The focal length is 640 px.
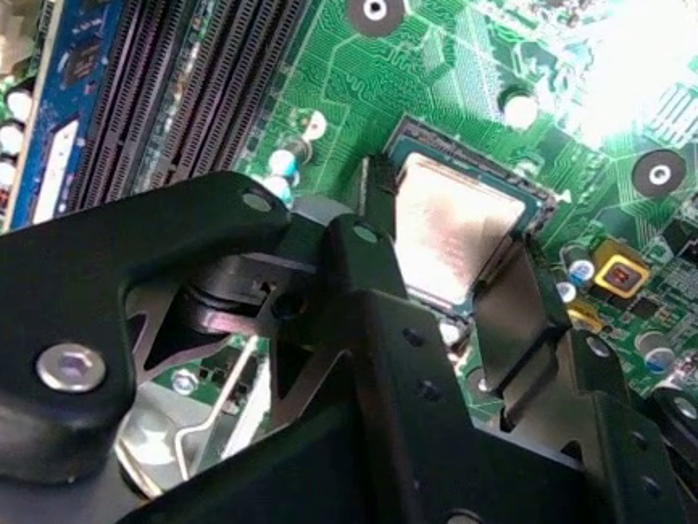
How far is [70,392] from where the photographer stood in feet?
0.213

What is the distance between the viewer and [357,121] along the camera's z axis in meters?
0.146

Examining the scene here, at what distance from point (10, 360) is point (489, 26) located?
0.109 meters

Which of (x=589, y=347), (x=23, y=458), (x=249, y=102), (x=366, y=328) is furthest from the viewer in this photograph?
(x=249, y=102)

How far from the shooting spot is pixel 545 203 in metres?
0.150

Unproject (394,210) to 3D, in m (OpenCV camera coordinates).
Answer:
(0.009, -0.010, 0.129)

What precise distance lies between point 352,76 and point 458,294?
59 millimetres

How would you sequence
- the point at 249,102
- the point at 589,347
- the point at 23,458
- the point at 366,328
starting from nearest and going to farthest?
the point at 23,458 < the point at 366,328 < the point at 589,347 < the point at 249,102

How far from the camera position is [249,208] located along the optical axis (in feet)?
0.346

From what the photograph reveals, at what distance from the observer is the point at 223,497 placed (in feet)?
0.205

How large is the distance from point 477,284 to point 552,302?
0.031 metres

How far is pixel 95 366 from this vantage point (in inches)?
2.70

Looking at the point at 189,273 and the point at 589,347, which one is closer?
the point at 189,273

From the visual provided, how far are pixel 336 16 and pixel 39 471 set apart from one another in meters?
0.104

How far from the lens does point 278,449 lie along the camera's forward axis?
71mm

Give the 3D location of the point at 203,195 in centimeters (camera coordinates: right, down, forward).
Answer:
(-2.3, -1.0, 10.3)

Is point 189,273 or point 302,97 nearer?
point 189,273

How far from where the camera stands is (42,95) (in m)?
0.115

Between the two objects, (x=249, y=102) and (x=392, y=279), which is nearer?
(x=392, y=279)

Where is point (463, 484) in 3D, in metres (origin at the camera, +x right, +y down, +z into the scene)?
(0.013, 0.024, 0.069)

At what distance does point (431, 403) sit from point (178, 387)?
0.433ft

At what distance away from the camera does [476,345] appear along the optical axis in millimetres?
174
